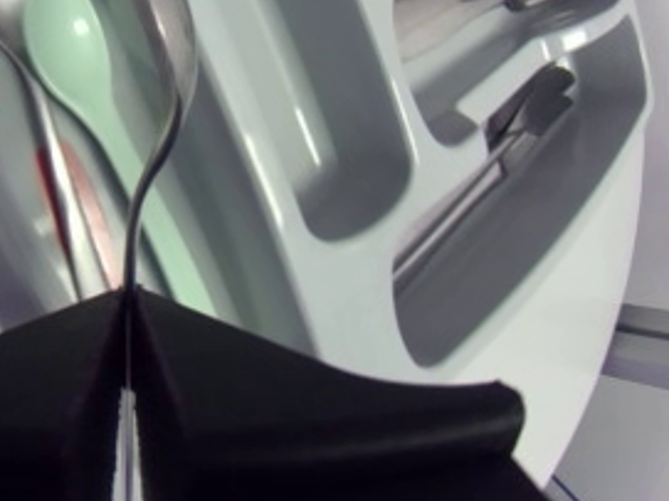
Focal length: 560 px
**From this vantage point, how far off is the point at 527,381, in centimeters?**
34.5 cm

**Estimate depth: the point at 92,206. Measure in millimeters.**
135 mm

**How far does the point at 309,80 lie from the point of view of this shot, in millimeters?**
168 mm

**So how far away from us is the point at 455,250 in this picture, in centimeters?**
24.4 cm

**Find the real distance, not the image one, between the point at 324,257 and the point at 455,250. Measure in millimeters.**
108 mm

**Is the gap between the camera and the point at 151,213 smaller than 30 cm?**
yep

